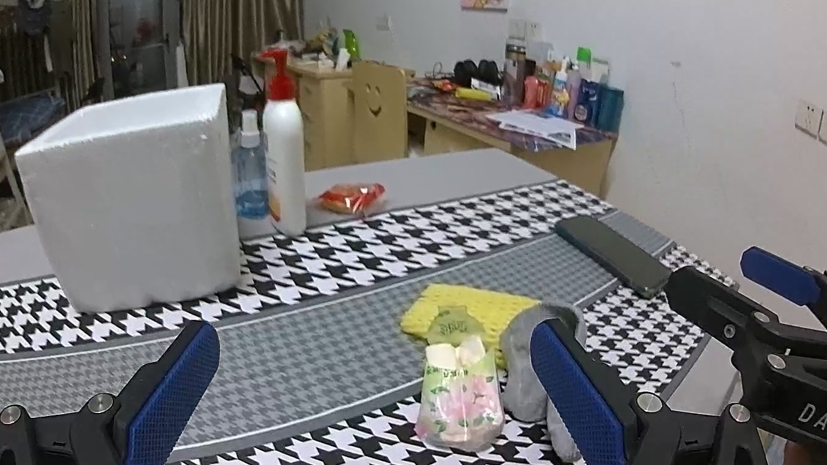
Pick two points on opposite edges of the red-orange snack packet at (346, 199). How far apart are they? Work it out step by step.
Actual size ≈ 7.7 cm
Endpoints: (316, 200), (379, 198)
Apparent size = √((379 − 316)² + (200 − 198)²) = 63 px
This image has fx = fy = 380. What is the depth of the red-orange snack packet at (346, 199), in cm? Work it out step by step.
Distance = focal length × actual size / apparent size = 380 × 7.7 / 63 = 46.4 cm
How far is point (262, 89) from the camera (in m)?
2.873
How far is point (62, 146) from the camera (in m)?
0.198
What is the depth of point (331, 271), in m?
0.353
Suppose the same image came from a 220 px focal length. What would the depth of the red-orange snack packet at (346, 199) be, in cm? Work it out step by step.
Distance = focal length × actual size / apparent size = 220 × 7.7 / 63 = 26.9 cm
